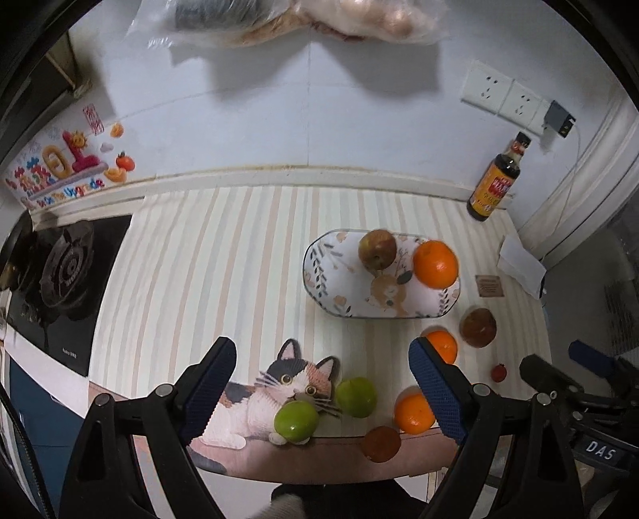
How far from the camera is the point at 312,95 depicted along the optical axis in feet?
1.09

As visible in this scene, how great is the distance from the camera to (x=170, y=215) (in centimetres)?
46.4

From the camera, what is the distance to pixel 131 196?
0.48 m

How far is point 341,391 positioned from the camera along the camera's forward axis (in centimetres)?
29.5

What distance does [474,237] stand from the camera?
1.558ft

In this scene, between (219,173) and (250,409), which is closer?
(250,409)

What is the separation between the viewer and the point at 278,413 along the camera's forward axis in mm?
281

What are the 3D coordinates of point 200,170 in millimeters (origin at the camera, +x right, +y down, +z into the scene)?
(-272, -228, 469)

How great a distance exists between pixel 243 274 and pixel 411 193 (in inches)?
15.96

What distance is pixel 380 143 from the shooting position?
1.381 feet

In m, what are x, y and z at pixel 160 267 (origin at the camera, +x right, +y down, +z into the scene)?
(-0.315, -0.008, 0.407)

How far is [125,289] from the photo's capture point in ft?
1.25

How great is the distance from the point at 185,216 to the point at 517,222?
85.2 cm

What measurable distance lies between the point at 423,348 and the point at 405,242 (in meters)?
0.36

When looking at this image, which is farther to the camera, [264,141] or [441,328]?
[264,141]

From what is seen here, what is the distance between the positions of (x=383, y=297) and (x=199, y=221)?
1.282 ft

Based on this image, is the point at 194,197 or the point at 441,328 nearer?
the point at 441,328
